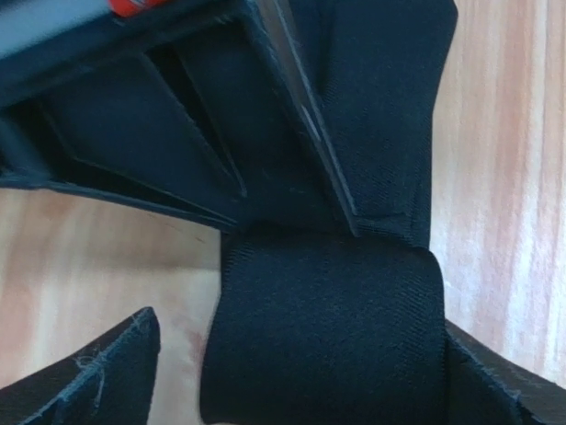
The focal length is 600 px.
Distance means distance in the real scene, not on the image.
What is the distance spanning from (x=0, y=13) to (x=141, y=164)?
0.048 meters

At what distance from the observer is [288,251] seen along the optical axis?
14.1 centimetres

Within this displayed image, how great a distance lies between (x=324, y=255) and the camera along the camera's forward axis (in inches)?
5.51

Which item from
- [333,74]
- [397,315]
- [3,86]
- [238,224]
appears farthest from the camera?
[333,74]

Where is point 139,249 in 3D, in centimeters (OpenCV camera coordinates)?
(-4.4, 1.2, 18.4)

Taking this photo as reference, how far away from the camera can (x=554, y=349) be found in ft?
0.523

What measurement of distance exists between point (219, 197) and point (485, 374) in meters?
0.076

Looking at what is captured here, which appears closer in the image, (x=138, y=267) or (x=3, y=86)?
(x=3, y=86)

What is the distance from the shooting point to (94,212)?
190mm

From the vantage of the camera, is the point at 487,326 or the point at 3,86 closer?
the point at 3,86

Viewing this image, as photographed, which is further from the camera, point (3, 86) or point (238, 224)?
point (238, 224)

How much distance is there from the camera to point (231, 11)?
0.342 feet

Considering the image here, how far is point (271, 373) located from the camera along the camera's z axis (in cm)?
12.9

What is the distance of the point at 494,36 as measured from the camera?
19.0 cm

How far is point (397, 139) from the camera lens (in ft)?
0.537

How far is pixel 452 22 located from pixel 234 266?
0.108 meters

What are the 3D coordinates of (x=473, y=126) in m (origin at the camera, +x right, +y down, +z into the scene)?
(0.058, -0.026, 0.182)

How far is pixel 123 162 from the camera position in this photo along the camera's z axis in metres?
0.141

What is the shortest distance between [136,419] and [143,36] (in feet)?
0.267

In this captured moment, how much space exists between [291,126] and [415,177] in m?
0.048

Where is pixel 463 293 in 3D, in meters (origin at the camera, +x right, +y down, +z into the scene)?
(0.051, 0.023, 0.167)

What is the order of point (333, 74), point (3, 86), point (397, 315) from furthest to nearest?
1. point (333, 74)
2. point (397, 315)
3. point (3, 86)

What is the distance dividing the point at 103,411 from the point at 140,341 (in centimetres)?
2.7
